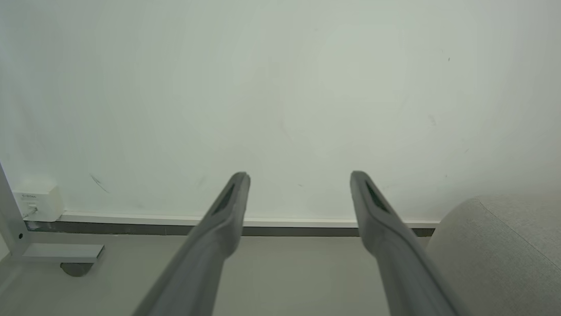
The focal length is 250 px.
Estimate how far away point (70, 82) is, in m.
0.54
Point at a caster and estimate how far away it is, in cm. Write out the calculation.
Location: (77, 269)
Edges: (62, 269), (89, 269)
Size in pixels = 89 - 62 = 27 px
True size ~ 5.9 cm
Depth = focal length * true size / size in pixels = 250 * 5.9 / 27 = 54.6 cm
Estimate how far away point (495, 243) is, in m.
0.48
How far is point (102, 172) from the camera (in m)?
0.64
